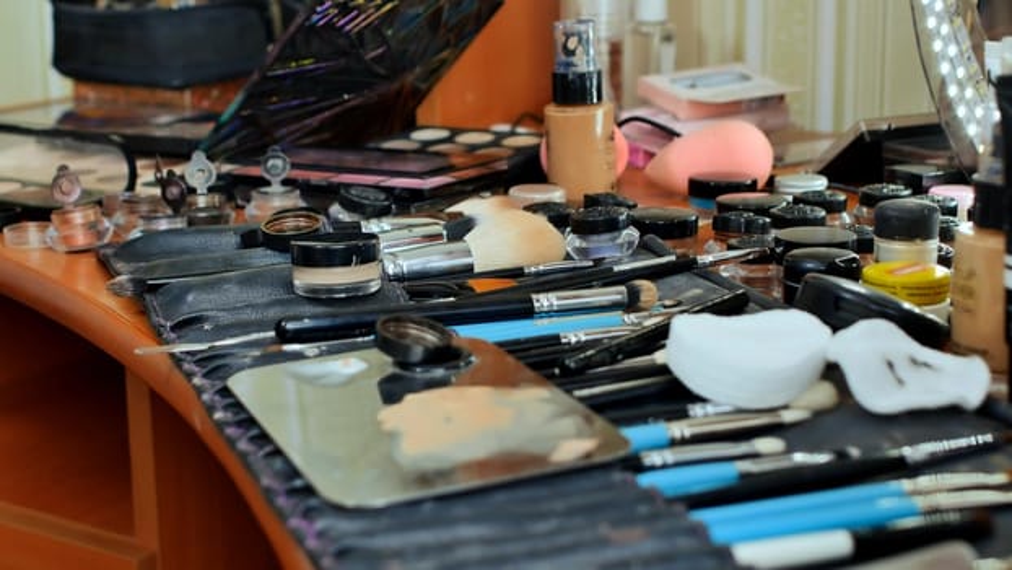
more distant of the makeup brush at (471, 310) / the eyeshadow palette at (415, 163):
eyeshadow palette
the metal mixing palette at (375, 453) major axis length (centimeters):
15.0
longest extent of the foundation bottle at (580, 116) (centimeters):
10.6
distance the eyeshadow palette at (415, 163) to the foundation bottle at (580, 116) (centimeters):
12.2
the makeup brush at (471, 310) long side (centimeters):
17.0
